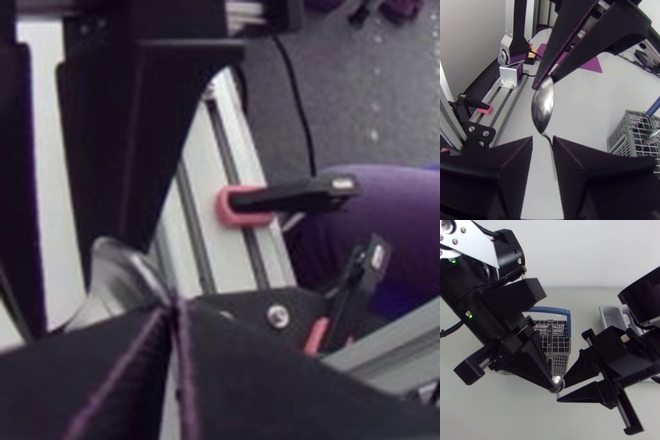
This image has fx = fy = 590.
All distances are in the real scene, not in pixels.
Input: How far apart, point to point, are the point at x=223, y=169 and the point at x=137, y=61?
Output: about 0.31m
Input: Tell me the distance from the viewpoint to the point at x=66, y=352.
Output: about 0.08m
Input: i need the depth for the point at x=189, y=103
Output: about 0.14m
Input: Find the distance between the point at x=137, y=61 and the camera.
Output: about 0.13m
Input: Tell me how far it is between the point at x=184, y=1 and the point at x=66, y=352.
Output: about 0.09m
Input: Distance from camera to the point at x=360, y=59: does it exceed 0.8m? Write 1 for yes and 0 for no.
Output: 1
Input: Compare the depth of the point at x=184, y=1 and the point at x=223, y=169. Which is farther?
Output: the point at x=223, y=169
